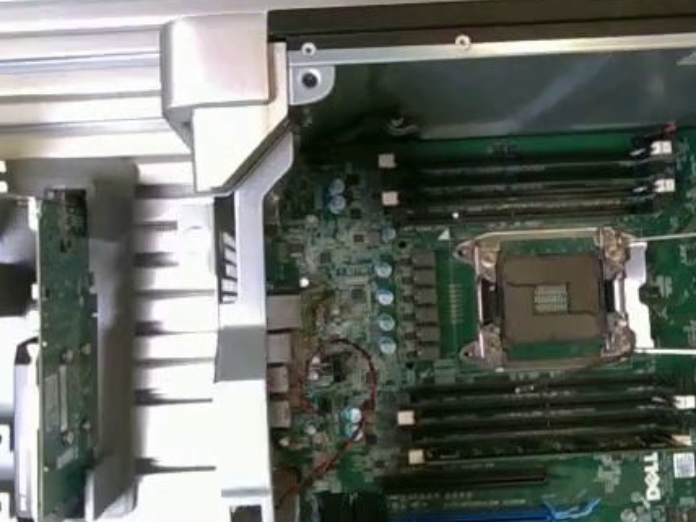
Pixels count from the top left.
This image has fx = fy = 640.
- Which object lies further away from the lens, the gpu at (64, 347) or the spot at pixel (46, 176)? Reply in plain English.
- Probably the spot at pixel (46, 176).
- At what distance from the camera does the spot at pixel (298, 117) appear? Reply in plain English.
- Depth: 22.1 cm.
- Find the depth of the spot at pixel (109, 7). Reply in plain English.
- It's roughly 37.4 cm from the lens.
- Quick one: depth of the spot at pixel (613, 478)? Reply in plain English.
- It's about 35.8 cm away.
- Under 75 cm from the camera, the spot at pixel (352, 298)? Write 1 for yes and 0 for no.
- 1
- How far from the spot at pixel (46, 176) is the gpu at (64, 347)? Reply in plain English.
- Just about 11.7 cm.
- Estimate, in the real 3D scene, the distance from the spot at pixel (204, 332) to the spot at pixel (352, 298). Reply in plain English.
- Approximately 8.9 cm.
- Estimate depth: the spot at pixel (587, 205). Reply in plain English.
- 36.4 cm.
